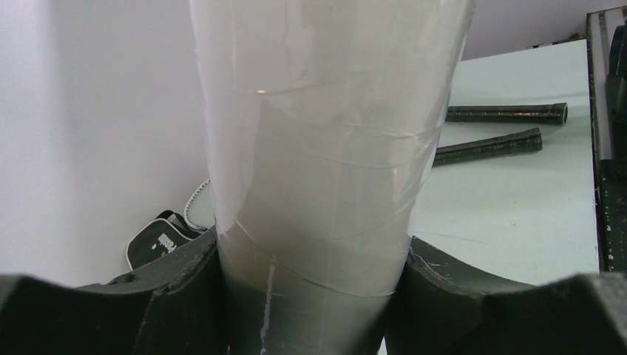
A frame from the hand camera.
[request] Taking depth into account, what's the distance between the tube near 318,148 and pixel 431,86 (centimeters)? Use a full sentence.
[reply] The estimated distance from pixel 431,86 to the tube near 318,148 is 2.4 cm.
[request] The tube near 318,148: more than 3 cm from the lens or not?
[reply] yes
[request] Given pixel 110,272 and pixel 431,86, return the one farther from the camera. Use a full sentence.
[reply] Comparing pixel 110,272 with pixel 431,86, the object at greater depth is pixel 110,272.
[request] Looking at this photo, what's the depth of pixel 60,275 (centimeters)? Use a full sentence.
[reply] Seen from the camera, pixel 60,275 lies at a depth of 55.6 cm.
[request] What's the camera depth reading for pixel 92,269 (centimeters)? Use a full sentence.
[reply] The depth of pixel 92,269 is 59.3 cm.
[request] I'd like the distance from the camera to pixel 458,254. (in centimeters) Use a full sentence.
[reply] Looking through the camera, pixel 458,254 is about 36.0 cm away.
